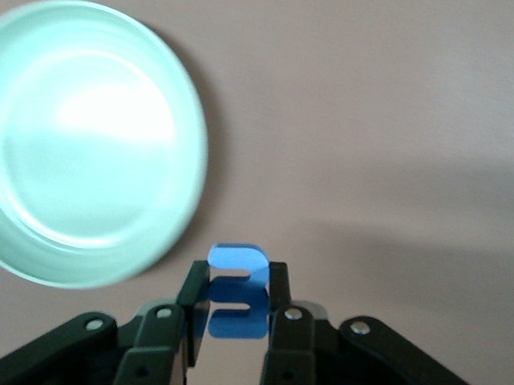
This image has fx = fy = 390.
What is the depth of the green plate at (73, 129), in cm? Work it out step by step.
Physical size ≈ 19.9 cm
Edges: (73, 0), (73, 287)
Size in the image = 287 - 0 = 287 px
Distance = focal length · physical size / size in the image = 390 · 19.9 / 287 = 27.0 cm
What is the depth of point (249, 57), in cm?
27.6
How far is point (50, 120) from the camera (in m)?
0.292
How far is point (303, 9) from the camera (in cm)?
27.1
